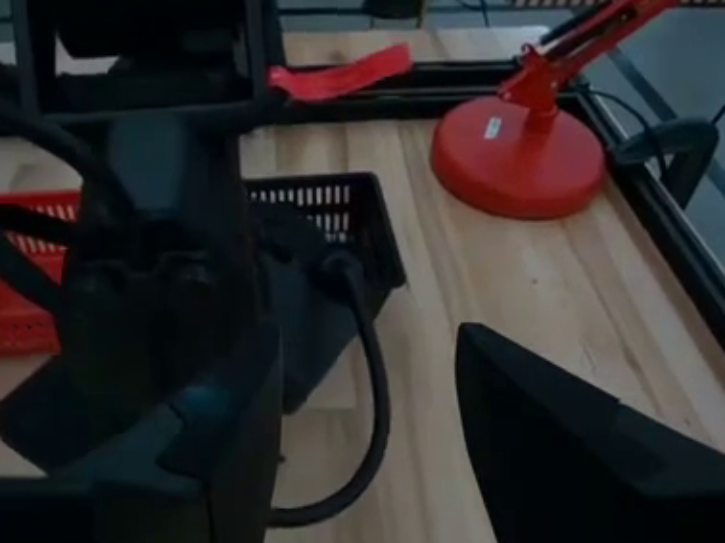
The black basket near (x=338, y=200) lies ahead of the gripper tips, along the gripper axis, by 36.0 cm.
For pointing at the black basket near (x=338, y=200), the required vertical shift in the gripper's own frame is down.
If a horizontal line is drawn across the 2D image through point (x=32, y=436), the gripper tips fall above it.
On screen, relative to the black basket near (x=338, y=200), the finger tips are lower.
